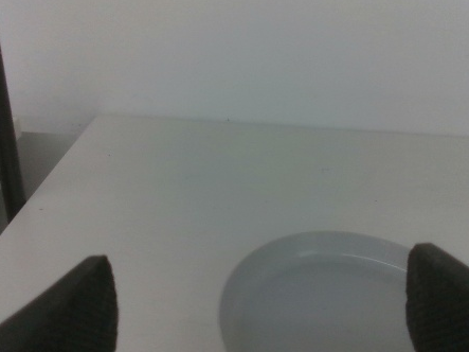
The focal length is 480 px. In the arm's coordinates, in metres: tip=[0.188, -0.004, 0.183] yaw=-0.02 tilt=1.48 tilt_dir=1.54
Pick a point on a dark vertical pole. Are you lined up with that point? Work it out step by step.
Dark vertical pole: at (6, 154)
Going straight down, the gripper lands: below the image
Gap right in the image ~ -0.203 m
Gap up in the image ~ 0.287 m
Image right, in the arm's axes = (cos(yaw), sin(yaw)) = (cos(-0.02), sin(-0.02)) = (1.000, -0.020)
Image up, in the arm's axes = (-sin(yaw), cos(yaw)) = (0.020, 1.000)
Move = gap right * image right + gap up * image up = -0.203 * (1.000, -0.020) + 0.287 * (0.020, 1.000) = (-0.197, 0.291) m
Goal = tip + move = (0.188, -0.004) + (-0.197, 0.291) = (-0.009, 0.287) m
Length of the move = sqrt((-0.197)**2 + 0.291**2) = 0.351 m
Lined up (within 0.02 m)? 0.351 >= 0.02, so no
